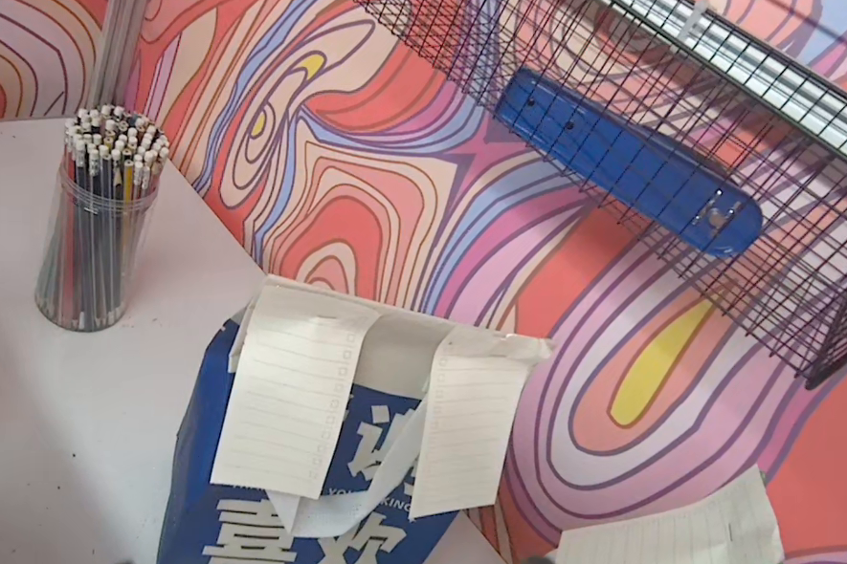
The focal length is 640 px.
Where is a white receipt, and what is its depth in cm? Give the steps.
Location: (306, 330)
Edge pixels: (235, 376), (344, 411)
Size in pixels = √((344 - 235)² + (411 - 376)²) = 114 px
Real size ≈ 6.9 cm
Depth = focal length · real size / size in pixels = 640 · 6.9 / 114 = 38.7 cm
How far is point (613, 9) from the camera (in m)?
0.499
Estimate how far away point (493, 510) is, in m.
0.649
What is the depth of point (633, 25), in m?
0.492
